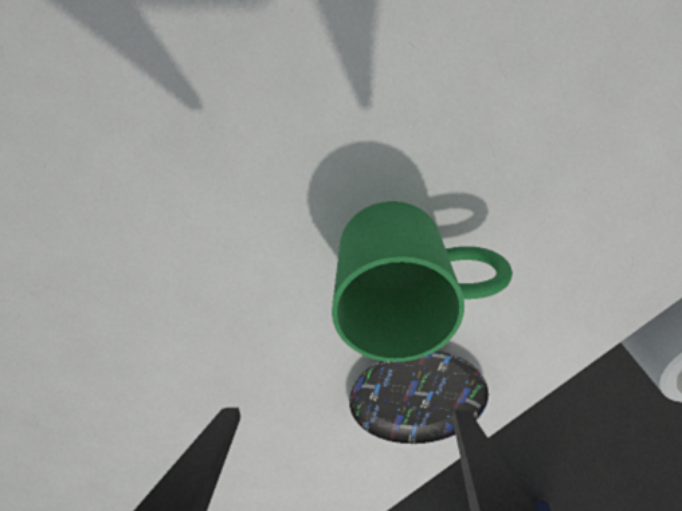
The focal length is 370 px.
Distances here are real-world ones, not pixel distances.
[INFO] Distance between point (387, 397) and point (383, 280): 0.139 meters
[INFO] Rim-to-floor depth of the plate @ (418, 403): 0.012 meters
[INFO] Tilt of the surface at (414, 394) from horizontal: 0 degrees
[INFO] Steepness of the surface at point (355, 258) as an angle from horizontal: 90 degrees
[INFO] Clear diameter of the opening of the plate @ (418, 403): 0.132 meters
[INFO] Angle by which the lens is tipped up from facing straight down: 30 degrees
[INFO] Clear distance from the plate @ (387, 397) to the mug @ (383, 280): 0.057 meters
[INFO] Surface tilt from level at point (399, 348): 90 degrees
